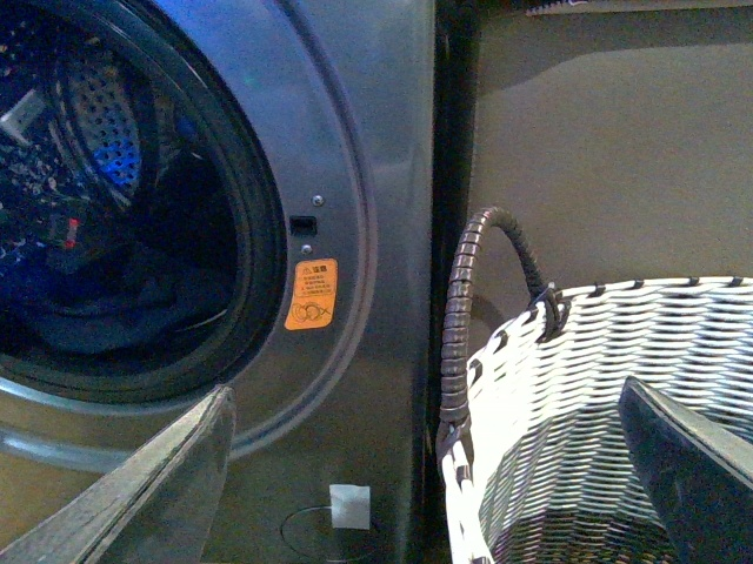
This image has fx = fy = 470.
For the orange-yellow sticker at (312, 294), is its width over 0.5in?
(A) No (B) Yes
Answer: (B)
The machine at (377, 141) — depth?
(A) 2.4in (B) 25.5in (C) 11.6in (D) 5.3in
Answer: (C)
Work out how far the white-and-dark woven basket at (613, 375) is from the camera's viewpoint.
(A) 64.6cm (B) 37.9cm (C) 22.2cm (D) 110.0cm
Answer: (B)
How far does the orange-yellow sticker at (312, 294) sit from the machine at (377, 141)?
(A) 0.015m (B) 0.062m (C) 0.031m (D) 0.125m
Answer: (D)
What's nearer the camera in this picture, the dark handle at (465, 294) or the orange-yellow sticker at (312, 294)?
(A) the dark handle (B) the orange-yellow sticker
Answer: (A)
